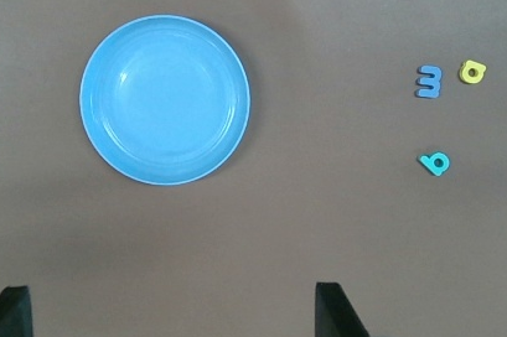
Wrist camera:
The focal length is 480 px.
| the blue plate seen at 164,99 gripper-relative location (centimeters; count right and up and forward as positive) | (-4.0, 4.1, 41.2) |
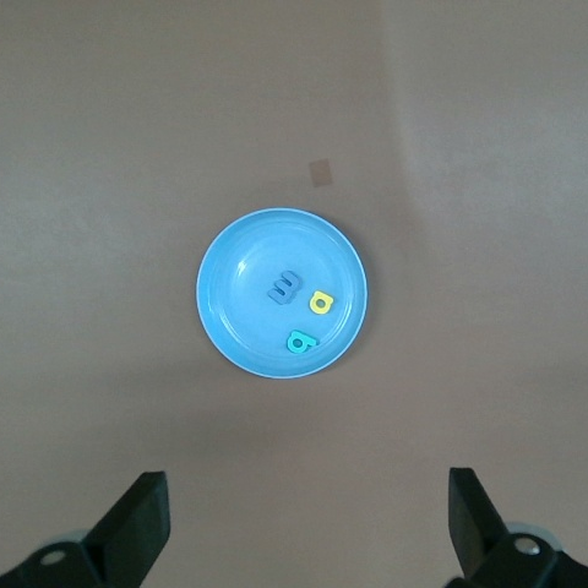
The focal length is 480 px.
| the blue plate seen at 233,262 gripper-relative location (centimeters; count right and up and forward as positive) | (-11.7, 7.0, 40.2) |
